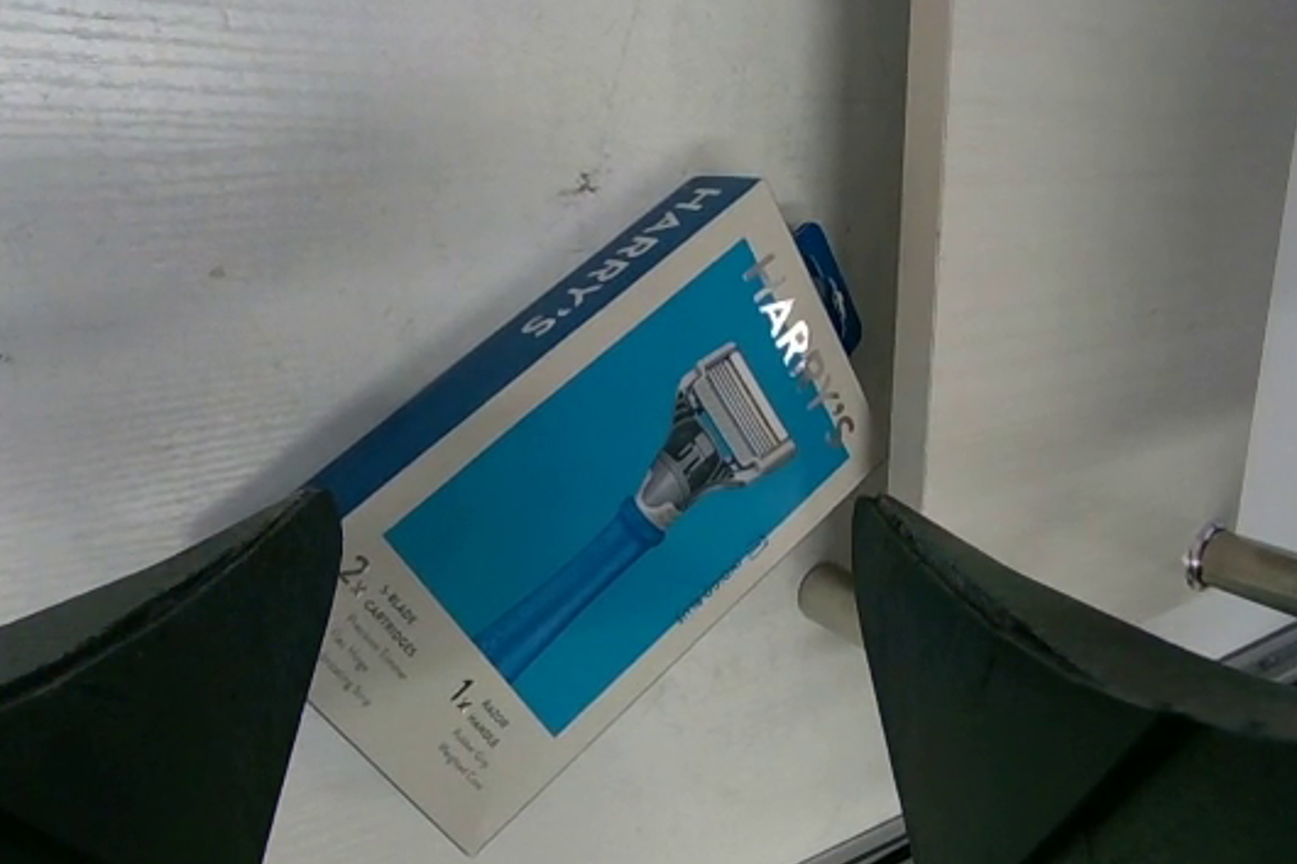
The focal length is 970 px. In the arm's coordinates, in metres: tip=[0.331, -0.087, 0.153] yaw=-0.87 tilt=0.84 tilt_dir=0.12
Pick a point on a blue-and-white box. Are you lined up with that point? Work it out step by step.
Blue-and-white box: pixel (605, 473)
Where the gripper would land if it went straight down: (358, 372)
Error right in the image ≈ 0.060 m
Error up in the image ≈ -0.030 m
Image right, in the arm's axes = (cos(yaw), sin(yaw)) = (cos(-0.87), sin(-0.87)) = (0.645, -0.764)
Image up, in the arm's axes = (-sin(yaw), cos(yaw)) = (0.764, 0.645)
Move = error right · image right + error up · image up = 0.060 · (0.645, -0.764) + (-0.030) · (0.764, 0.645) = (0.016, -0.065) m
Target = tip + move = (0.331, -0.087) + (0.016, -0.065) = (0.347, -0.152) m
Distance to move = √(0.016² + (-0.065)²) = 0.067 m
Lined up (within 0.02 m)? 0.067 ≥ 0.02, so no
